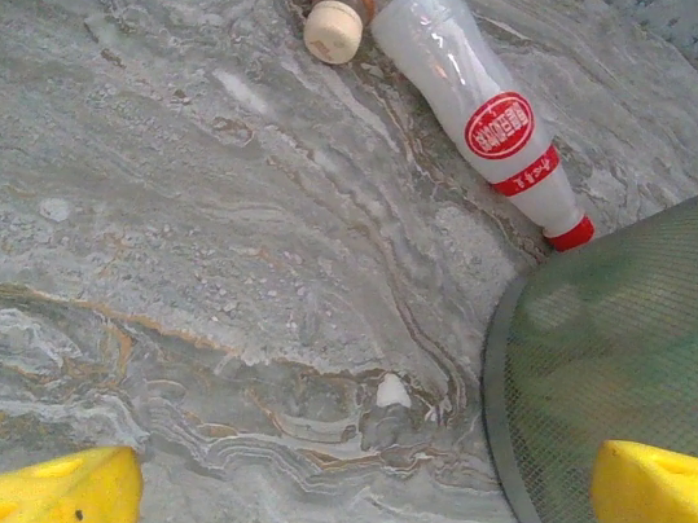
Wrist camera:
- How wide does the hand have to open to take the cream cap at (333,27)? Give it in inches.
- 1.2 in.
